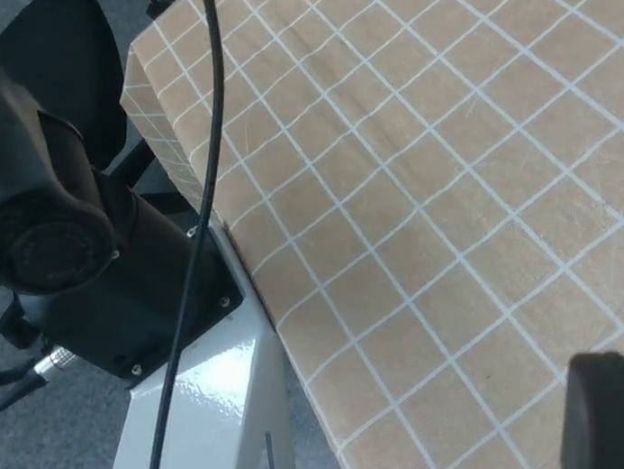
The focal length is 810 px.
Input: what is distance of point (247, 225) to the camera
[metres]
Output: 0.583 metres
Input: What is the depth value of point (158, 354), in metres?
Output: 0.545 metres
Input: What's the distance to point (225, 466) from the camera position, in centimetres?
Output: 50.2 centimetres
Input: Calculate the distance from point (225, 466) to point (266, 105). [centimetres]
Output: 27.8 centimetres
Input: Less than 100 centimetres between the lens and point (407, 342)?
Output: yes
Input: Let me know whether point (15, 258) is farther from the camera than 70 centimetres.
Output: no
